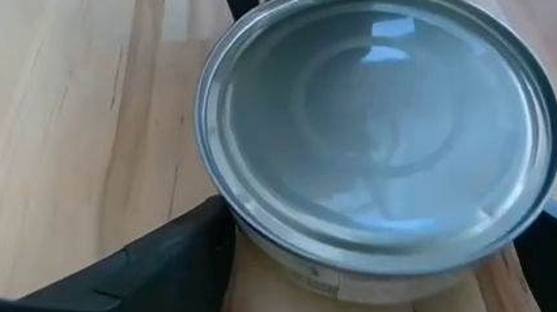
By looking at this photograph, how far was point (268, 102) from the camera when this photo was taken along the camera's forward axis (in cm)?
9.1

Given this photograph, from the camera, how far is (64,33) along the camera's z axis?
157 millimetres

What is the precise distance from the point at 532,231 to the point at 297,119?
57mm

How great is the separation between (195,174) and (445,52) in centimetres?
7.4

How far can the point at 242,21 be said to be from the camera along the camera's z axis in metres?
0.10

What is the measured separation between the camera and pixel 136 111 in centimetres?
13.6

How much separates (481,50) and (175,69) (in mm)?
96

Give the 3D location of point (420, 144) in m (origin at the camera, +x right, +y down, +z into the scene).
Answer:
(0.029, -0.002, 0.082)

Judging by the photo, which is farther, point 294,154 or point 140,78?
point 140,78

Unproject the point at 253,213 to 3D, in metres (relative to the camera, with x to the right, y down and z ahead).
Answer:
(-0.004, 0.010, 0.079)

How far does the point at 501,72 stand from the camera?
0.09 m

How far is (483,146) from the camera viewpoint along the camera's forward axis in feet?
0.26

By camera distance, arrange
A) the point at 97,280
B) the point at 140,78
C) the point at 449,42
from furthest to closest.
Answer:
the point at 140,78, the point at 449,42, the point at 97,280

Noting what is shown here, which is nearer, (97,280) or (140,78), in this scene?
(97,280)

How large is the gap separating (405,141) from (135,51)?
10.4 centimetres

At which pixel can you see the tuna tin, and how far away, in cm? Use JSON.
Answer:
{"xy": [379, 132], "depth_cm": 8.5}

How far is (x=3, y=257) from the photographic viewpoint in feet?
0.38

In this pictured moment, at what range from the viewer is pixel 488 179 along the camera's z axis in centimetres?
7.6
